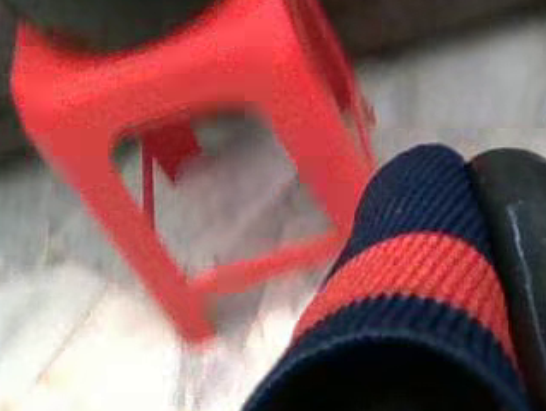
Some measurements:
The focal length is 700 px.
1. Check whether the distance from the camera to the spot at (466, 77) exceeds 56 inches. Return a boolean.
false
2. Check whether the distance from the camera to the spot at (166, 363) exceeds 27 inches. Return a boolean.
true
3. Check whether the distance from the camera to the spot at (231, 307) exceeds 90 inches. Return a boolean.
false
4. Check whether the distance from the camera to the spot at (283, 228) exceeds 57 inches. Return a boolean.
false
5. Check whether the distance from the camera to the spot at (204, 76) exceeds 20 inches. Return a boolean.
true
